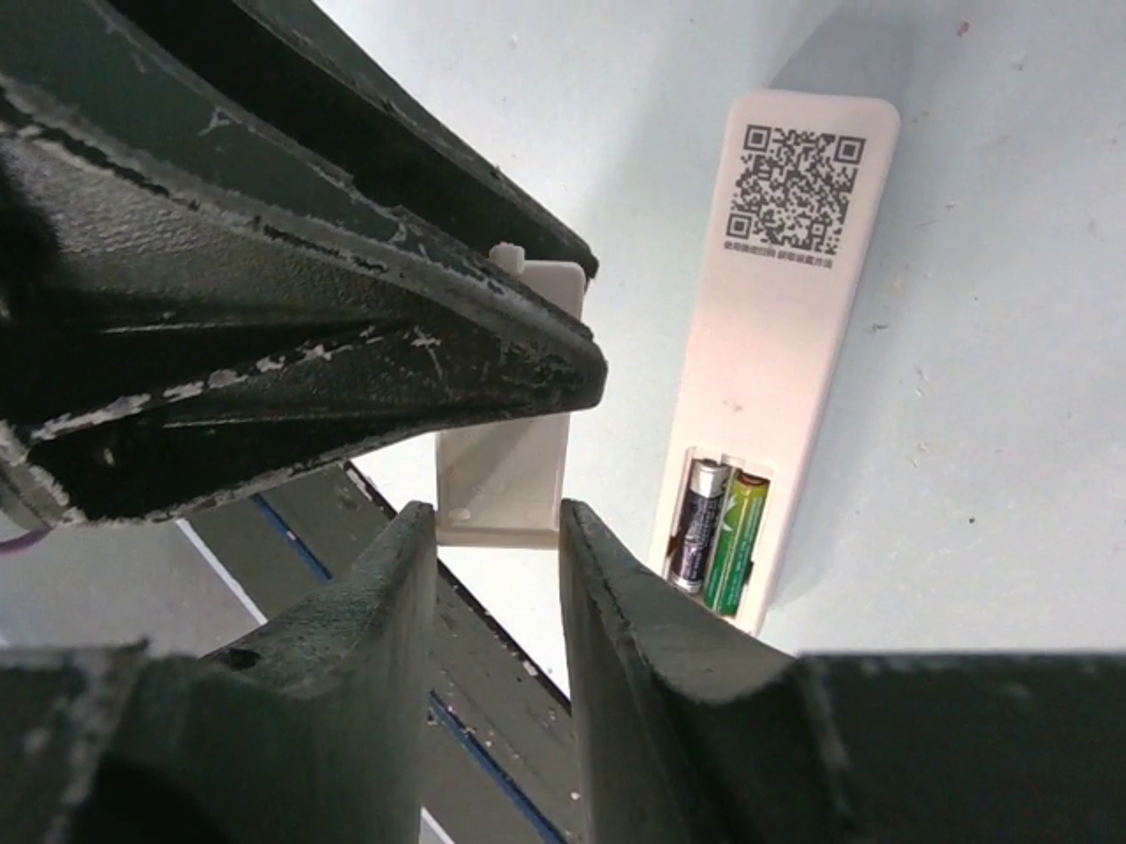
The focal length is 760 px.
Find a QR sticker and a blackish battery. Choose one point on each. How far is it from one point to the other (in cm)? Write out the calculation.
QR sticker: at (794, 185), depth ≈ 16.9 cm
Blackish battery: at (711, 473), depth ≈ 20.5 cm
Offset in the image plane ≈ 6.7 cm
Depth offset = 20.5 - 16.9 = 3.6 cm
Distance = √(offset in the image plane² + depth offset²) = √(6.7² + 3.6²) = 7.6 cm
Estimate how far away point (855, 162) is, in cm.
16.1
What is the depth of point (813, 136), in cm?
16.4
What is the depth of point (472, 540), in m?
0.15
